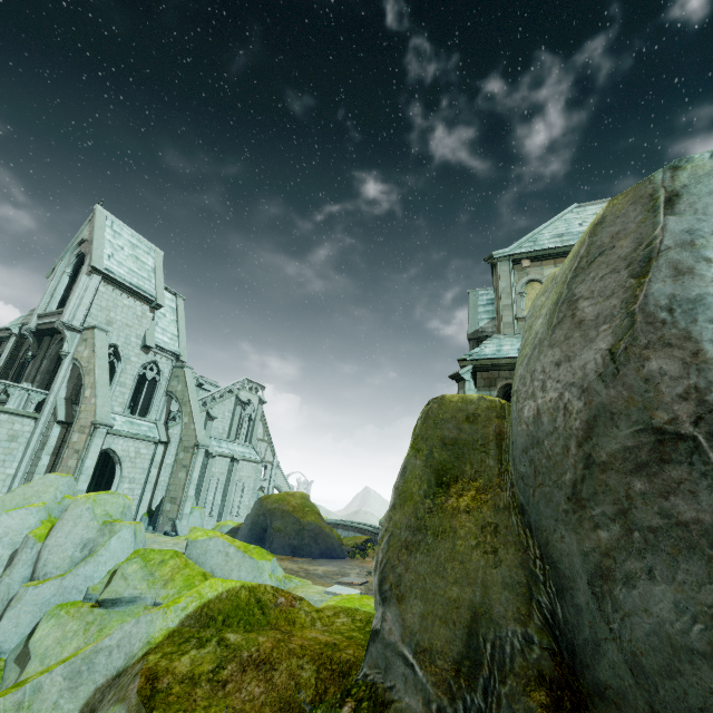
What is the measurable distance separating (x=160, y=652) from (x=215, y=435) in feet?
105

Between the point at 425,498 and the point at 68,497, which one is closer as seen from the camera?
the point at 425,498

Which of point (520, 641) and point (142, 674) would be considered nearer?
point (520, 641)

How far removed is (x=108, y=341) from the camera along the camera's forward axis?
79.0 feet

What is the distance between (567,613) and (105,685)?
4270mm

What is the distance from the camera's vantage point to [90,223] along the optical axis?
25406mm

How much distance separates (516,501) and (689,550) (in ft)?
2.82

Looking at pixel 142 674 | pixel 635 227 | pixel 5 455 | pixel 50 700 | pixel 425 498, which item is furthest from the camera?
pixel 5 455

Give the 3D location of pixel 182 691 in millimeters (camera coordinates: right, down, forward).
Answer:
(-1412, 2711, 2887)

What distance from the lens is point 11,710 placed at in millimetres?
3275

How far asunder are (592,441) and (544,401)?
0.33 m

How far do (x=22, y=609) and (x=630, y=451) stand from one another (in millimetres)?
18232

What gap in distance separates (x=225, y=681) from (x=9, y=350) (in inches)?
1253

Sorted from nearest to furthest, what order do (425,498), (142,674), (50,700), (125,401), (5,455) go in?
(425,498) → (142,674) → (50,700) → (5,455) → (125,401)

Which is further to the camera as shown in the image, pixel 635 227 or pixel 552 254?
pixel 552 254

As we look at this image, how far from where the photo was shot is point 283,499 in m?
22.9

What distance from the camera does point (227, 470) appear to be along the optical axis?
3269 centimetres

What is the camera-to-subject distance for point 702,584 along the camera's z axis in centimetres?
115

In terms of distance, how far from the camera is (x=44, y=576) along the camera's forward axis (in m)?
12.8

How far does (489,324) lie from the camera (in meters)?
25.5

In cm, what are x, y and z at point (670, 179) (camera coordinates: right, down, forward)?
(151, -85, 172)

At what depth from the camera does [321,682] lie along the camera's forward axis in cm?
304

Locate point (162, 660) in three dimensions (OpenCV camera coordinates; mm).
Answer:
(-1735, 2709, 3182)
